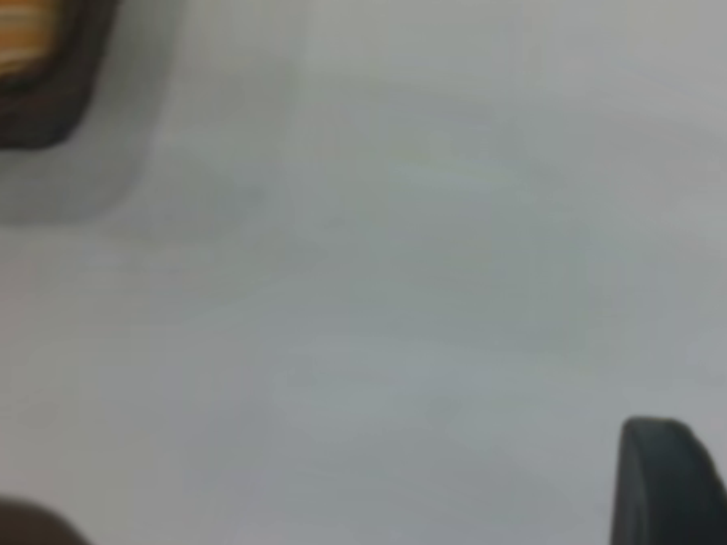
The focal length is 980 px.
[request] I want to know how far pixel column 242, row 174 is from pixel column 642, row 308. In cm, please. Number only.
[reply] 19.8
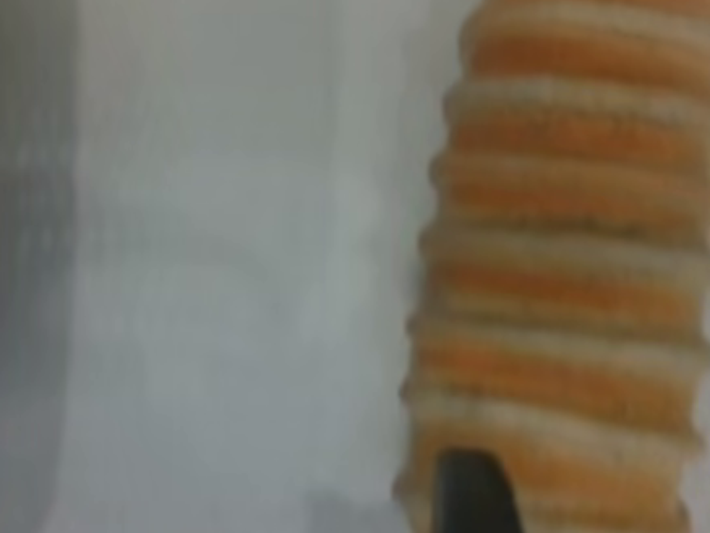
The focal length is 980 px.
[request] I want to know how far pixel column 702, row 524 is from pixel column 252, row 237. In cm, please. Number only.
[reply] 12.6
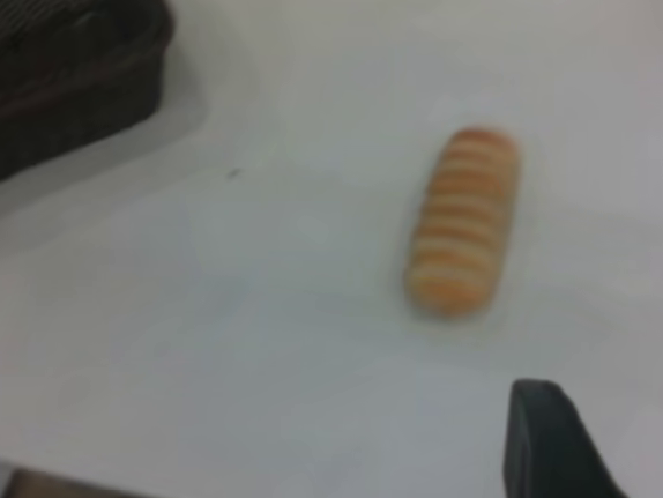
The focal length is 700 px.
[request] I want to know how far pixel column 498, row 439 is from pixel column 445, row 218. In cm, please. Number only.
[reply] 14.4
